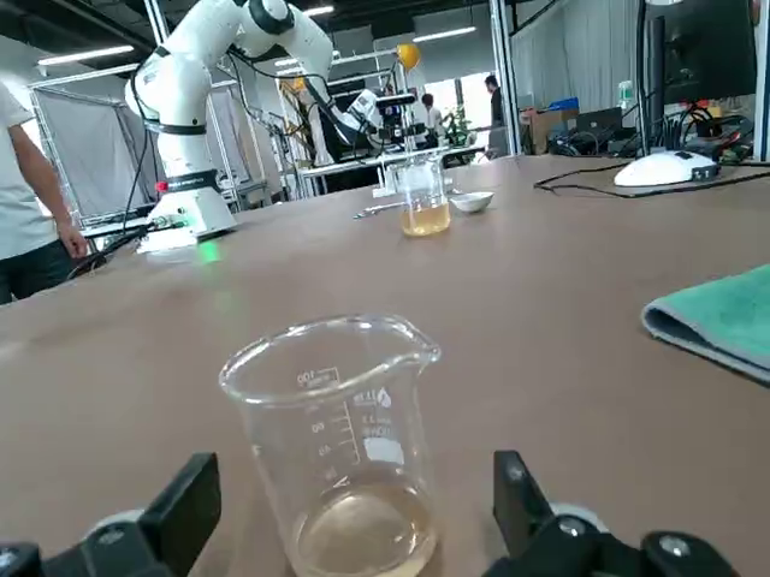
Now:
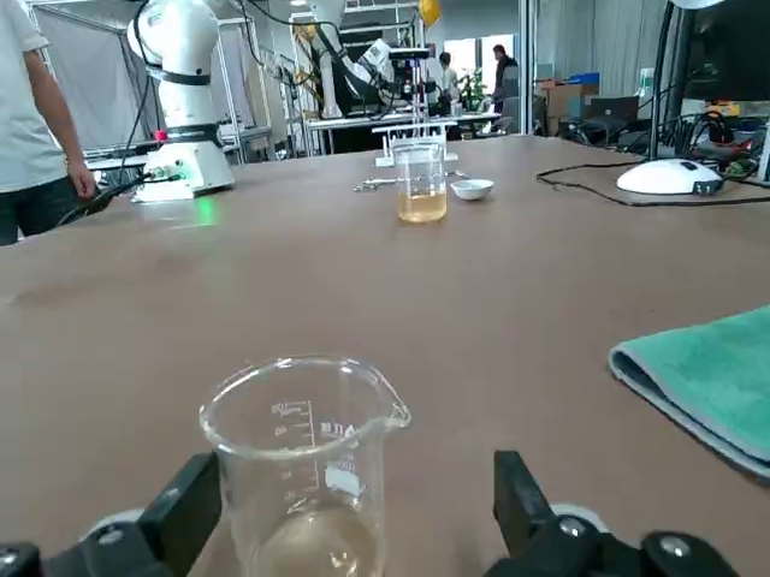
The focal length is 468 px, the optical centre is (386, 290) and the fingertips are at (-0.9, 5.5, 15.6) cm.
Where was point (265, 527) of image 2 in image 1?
[307, 501]
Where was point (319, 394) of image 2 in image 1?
[344, 360]
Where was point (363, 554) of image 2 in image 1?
[417, 514]
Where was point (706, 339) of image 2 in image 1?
[745, 286]
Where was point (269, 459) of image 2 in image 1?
[299, 400]
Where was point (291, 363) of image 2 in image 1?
[306, 330]
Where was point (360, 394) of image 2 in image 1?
[387, 348]
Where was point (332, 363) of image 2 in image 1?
[349, 323]
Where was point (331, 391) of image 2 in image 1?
[356, 353]
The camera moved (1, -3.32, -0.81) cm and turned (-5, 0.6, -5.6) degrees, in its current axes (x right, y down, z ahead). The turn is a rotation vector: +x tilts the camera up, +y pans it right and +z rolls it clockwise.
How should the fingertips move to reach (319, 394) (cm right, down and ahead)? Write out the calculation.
In image 1: (344, 360)
Lens distortion: small
With the camera's turn undone = (344, 360) rotated by (5, -0.6, 5.6) degrees = (335, 314)
Disparity in y = 314 - 394 = -80 px
Pixels from centre = 314 - 290 = 24 px
Depth = (focal length * move down - pixels from centre * move ahead) / disparity = (468 * (-3.32) - 24 * (-0.81)) / (-80) = (-1553.76 - (-19.44)) / (-80) = -1534.32 / (-80) = 19.2 cm
Right of the camera = (x - centre x) * depth / focal length = (319 - 386) * 19.2 / 468 = -2.7 cm
Down from the camera = (y - centre y) * depth / focal length = (394 - 290) * 19.2 / 468 = 4.3 cm
Offset = (right, down, depth) - fingertips = (-2.7, 4.3, 19.2) - (-0.9, 5.5, 15.6) = (-1.8, -1.2, 3.6) cm
Would closing now pinch that exact spot? no
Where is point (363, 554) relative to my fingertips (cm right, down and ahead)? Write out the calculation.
In image 1: (417, 514)
Lens distortion: small
With the camera's turn undone = (417, 514) rotated by (5, -0.6, 5.6) degrees = (392, 467)
Disparity in y = 467 - 554 = -87 px
Pixels from centre = 467 - 290 = 177 px
Depth = (focal length * move down - pixels from centre * move ahead) / disparity = (468 * (-3.32) - 177 * (-0.81)) / (-87) = (-1553.76 - (-143.37)) / (-87) = -1410.39 / (-87) = 16.2 cm
Right of the camera ~ -0.8 cm
Down from the camera ~ 9.3 cm
Offset = (right, down, depth) - fingertips = (-0.8, 9.3, 16.2) - (-0.9, 5.5, 15.6) = (0.1, 3.8, 0.6) cm
Would closing now pinch that exact spot? no
